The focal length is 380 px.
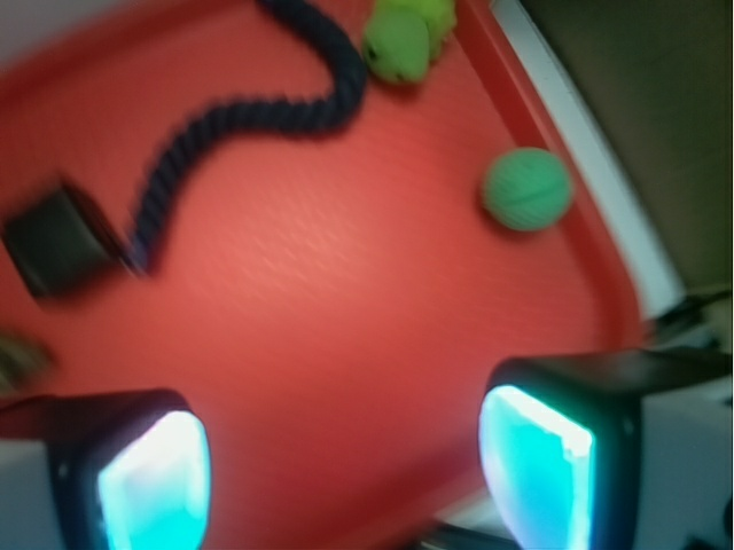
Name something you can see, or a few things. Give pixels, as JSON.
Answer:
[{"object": "blue rope", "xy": [247, 120]}]

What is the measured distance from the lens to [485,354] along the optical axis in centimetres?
20.1
